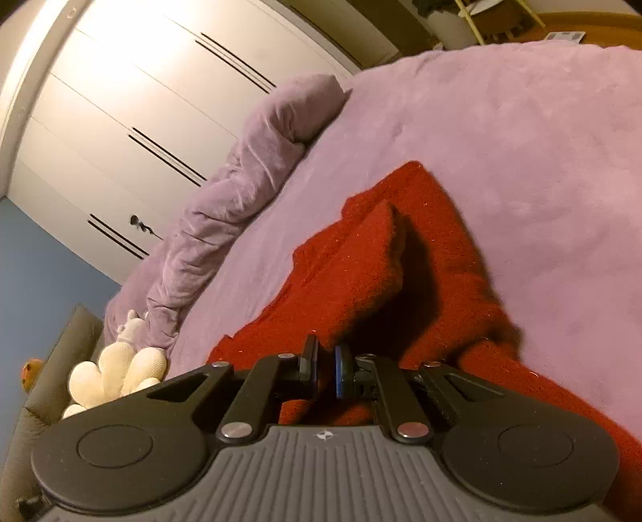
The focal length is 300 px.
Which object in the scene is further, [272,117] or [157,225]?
[157,225]

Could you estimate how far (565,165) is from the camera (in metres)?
0.138

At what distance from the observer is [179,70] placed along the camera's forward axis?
1.465 metres

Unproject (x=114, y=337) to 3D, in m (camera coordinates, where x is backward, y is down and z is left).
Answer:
(-1.143, 0.307, 1.006)

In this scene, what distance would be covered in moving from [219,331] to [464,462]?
0.530 m

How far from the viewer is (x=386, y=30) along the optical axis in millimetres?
2533

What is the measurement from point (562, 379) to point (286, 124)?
2.417ft

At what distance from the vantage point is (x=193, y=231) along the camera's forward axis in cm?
81.0

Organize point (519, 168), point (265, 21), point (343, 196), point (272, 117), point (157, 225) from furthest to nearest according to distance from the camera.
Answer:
1. point (157, 225)
2. point (265, 21)
3. point (272, 117)
4. point (343, 196)
5. point (519, 168)

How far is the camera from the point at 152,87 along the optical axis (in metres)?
1.482

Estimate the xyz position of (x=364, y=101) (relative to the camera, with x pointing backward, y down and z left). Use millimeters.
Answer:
(-575, -374, -86)

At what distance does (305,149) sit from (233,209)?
0.249m

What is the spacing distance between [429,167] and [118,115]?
223.5cm

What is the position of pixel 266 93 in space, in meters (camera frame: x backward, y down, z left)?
(-1.672, -1.168, 0.384)

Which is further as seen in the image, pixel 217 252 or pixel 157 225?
pixel 157 225

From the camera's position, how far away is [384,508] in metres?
0.036

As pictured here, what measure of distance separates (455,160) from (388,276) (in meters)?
0.166

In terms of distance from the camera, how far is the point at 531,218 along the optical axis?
14.9 cm

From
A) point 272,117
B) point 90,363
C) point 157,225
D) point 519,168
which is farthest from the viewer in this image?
point 157,225

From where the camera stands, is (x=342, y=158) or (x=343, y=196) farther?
(x=342, y=158)

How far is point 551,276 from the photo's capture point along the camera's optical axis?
0.403 feet

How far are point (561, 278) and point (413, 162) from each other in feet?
0.561

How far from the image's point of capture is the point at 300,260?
33.2 centimetres
